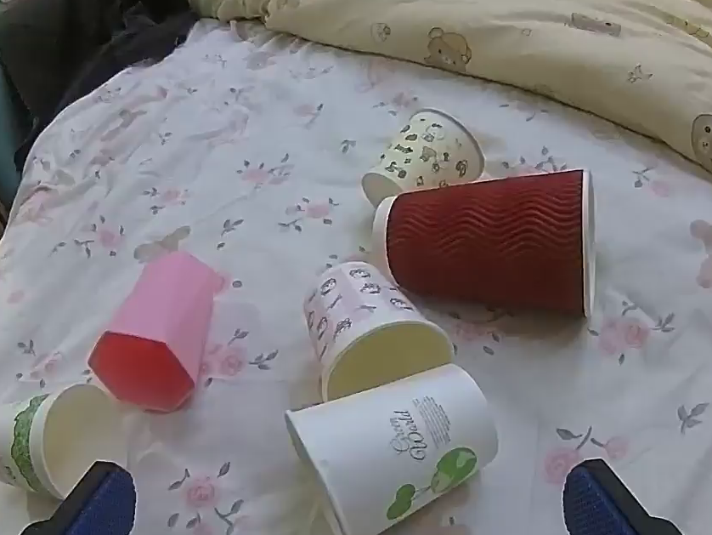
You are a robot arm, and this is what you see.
1. How far would I have to move to get from the flower-print cup @ column 391, row 447 to the dark red ribbed cup @ column 513, row 244 in a straight line (centimeters)?
around 12.9 centimeters
2. How wide do my fingers need to spread to hold the dark red ribbed cup @ column 513, row 244 (centimeters)?
around 7.0 centimeters
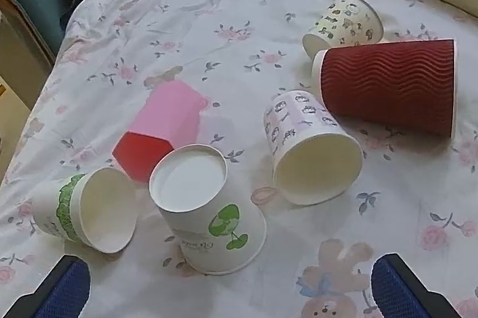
3. How far would I have to move to get from the white cup @ column 90, row 208 to the flower-print cup @ column 214, row 221 in a straight line (centimeters)?
around 11.8 centimeters
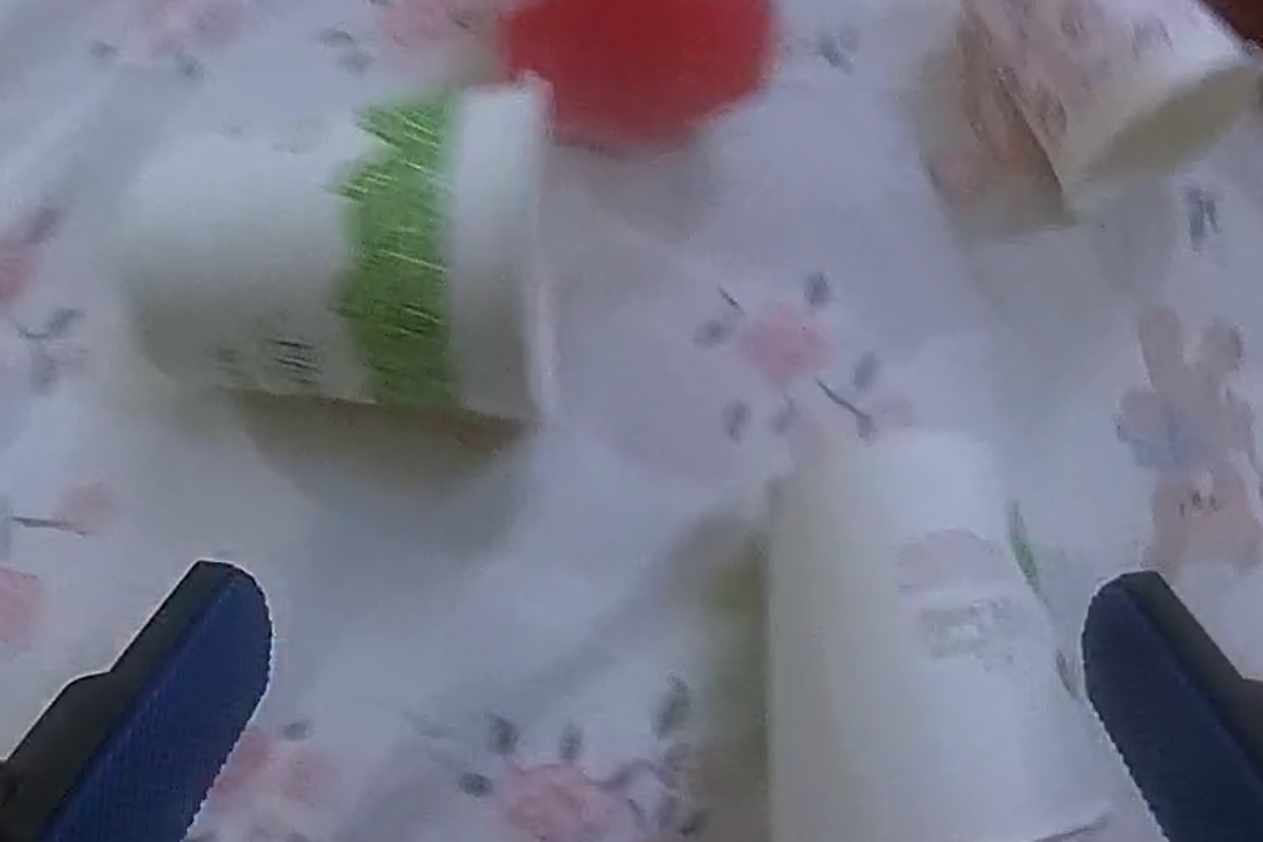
4. How far would I have to move to get from the small printed cup @ column 357, row 259 to the pink-patterned cup @ column 1117, row 60 in a straight line (centimeters)?
around 18.1 centimeters
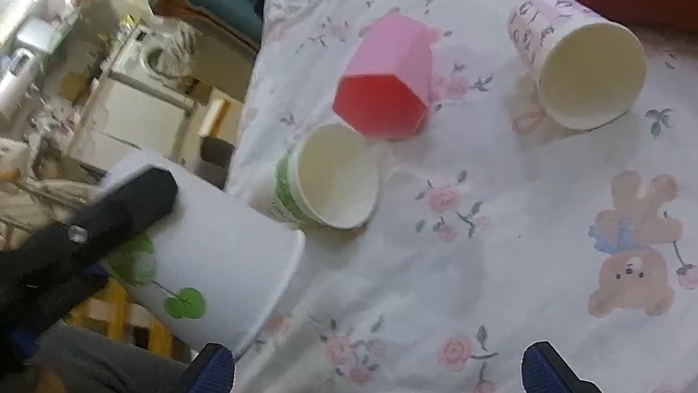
5. How far would I have to move to get from the white cup @ column 326, row 181 to the flower-print cup @ column 586, row 63 in a straight line (centimeters)?
around 17.7 centimeters
